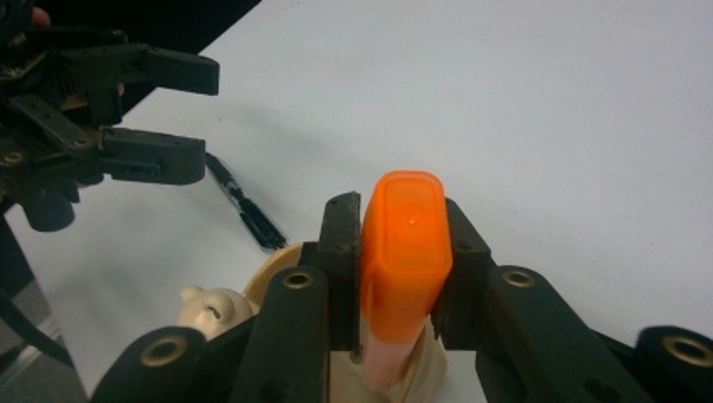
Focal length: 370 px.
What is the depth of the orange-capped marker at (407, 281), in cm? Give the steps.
True size ≈ 1.7 cm
Edge pixels: (362, 280), (443, 282)
Apparent size = √((443 - 362)² + (282 - 280)²) = 81 px
Distance from the camera = focal length × true size / apparent size = 370 × 1.7 / 81 = 7.8 cm
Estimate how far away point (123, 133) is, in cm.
16.7
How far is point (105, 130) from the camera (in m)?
0.167
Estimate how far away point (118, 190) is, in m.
0.348
